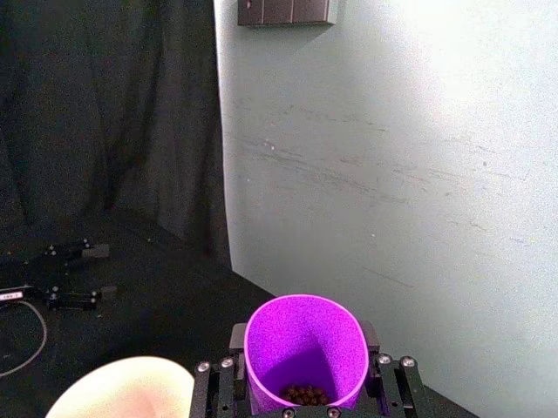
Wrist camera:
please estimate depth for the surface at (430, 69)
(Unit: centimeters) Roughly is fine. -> 62 centimeters
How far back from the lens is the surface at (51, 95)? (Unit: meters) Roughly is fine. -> 0.74 meters
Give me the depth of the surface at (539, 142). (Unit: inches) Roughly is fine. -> 21 inches
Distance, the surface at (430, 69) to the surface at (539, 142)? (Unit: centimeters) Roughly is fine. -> 22 centimeters
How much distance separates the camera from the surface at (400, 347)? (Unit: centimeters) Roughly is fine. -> 82 centimeters
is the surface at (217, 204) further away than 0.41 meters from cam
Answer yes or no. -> Yes
